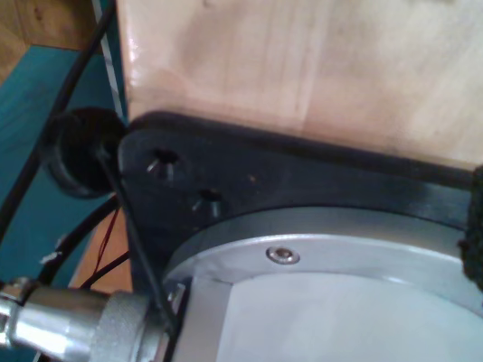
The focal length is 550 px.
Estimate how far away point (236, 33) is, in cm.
11.1
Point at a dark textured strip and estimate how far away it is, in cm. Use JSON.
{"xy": [482, 231], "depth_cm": 12.5}
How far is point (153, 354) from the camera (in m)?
0.149
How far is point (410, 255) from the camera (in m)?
0.126
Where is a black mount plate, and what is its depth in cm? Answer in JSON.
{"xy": [215, 177], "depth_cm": 13.7}
